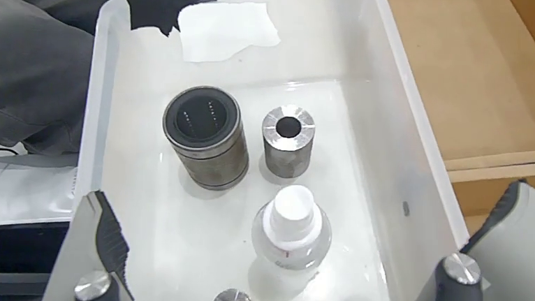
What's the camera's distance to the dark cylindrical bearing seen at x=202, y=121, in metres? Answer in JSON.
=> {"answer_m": 0.251}
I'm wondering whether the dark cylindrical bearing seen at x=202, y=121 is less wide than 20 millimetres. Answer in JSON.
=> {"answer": false}
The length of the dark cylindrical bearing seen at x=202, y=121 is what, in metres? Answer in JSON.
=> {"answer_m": 0.077}
